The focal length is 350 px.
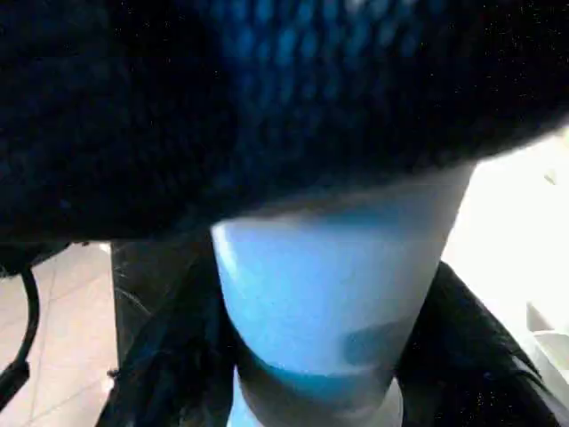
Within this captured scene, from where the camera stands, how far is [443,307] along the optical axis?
7.3 cm

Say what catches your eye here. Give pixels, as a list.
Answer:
- leg (339, 285)

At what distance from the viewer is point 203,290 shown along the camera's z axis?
75mm

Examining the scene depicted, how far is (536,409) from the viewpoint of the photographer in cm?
5.5

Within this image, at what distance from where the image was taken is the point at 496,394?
5.8cm

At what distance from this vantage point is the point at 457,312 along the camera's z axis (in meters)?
0.071
